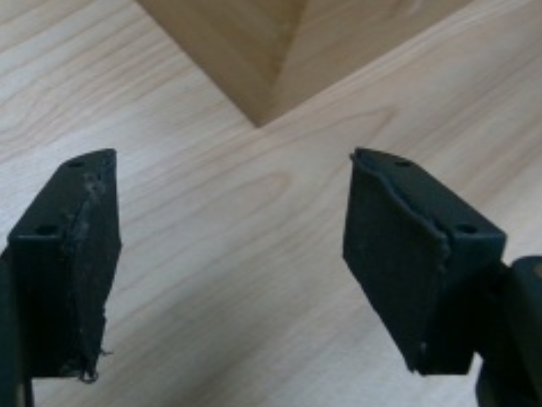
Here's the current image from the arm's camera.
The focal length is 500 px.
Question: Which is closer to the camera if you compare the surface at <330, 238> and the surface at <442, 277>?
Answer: The surface at <442, 277>

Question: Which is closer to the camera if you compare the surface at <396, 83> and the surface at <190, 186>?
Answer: The surface at <190, 186>

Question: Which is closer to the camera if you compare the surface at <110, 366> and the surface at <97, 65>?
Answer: The surface at <110, 366>

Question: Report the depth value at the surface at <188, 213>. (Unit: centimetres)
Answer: 13.6 cm

